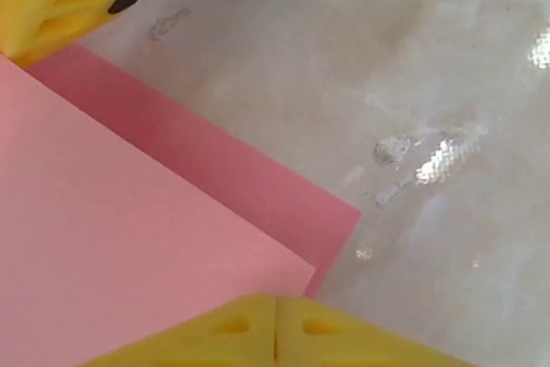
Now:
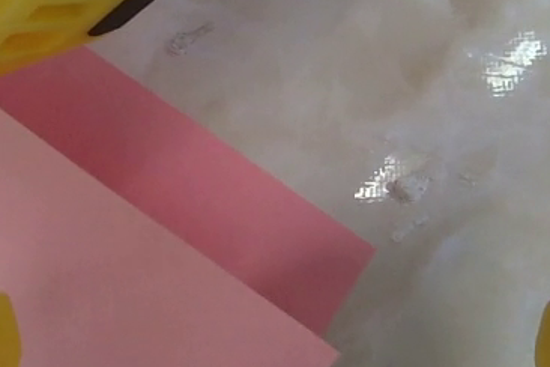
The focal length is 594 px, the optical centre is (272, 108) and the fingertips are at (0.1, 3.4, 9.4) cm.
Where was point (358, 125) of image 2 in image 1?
[336, 91]
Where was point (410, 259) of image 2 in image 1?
[396, 221]
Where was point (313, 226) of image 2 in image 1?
[297, 193]
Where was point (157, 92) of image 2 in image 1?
[141, 78]
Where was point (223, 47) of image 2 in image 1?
[200, 28]
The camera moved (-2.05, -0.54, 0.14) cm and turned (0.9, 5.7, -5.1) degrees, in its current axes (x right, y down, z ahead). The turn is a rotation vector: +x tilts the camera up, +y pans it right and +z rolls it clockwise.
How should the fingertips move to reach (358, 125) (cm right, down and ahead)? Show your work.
Match in image 1: (336, 91)
Lens distortion: small
With the camera's turn undone = (336, 91) rotated by (-0.9, -5.7, 5.1) degrees = (278, 104)
Shift in x = 278 - 358 = -80 px
Pixels from centre = 278 - 272 = 6 px
Depth = (focal length * move right - pixels from centre * move ahead) / shift = (594 * (-2.05) - 6 * 0.14) / (-80) = (-1217.7 - 0.84) / (-80) = -1218.54 / (-80) = 15.2 cm
Right of the camera = (x - centre x) * depth / focal length = (358 - 272) * 15.2 / 594 = 2.2 cm
Down from the camera = (y - centre y) * depth / focal length = (125 - 108) * 15.2 / 594 = 0.4 cm
Offset = (right, down, depth) - fingertips = (2.2, 0.4, 15.2) - (0.1, 3.4, 9.4) = (2.1, -3.0, 5.8) cm
Between the fingers? no
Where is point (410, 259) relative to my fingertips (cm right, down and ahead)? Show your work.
Match in image 1: (396, 221)
Lens distortion: small
With the camera's turn undone = (396, 221) rotated by (-0.9, -5.7, 5.1) degrees = (325, 237)
Shift in x = 325 - 410 = -85 px
Pixels from centre = 325 - 272 = 53 px
Depth = (focal length * move right - pixels from centre * move ahead) / shift = (594 * (-2.05) - 53 * 0.14) / (-85) = (-1217.7 - 7.42) / (-85) = -1225.12 / (-85) = 14.4 cm
Right of the camera = (x - centre x) * depth / focal length = (410 - 272) * 14.4 / 594 = 3.3 cm
Down from the camera = (y - centre y) * depth / focal length = (259 - 108) * 14.4 / 594 = 3.7 cm
Offset = (right, down, depth) - fingertips = (3.3, 3.7, 14.4) - (0.1, 3.4, 9.4) = (3.2, 0.3, 5.0) cm
Between the fingers? no
